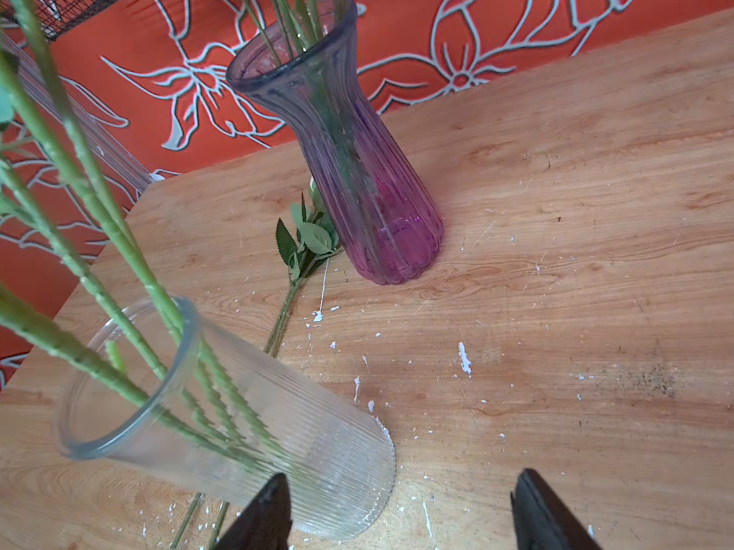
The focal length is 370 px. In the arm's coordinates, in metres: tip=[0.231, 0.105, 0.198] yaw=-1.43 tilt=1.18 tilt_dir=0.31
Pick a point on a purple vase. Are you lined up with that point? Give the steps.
Purple vase: at (364, 163)
Where the gripper would land if lowered vertically: (515, 547)
Offset right in the picture ~ -0.054 m
Offset up in the picture ~ 0.234 m
Picture right, in the arm's axes = (cos(yaw), sin(yaw)) = (cos(-1.43), sin(-1.43)) = (0.140, -0.990)
Picture up, in the arm's axes = (-sin(yaw), cos(yaw)) = (0.990, 0.140)
Move = offset right * picture right + offset up * picture up = -0.054 * (0.140, -0.990) + 0.234 * (0.990, 0.140) = (0.224, 0.086) m
Target = tip + move = (0.231, 0.105) + (0.224, 0.086) = (0.455, 0.191) m
Distance to move = sqrt(0.224**2 + 0.086**2) = 0.240 m
Lined up (within 0.02 m)? 0.240 >= 0.02, so no
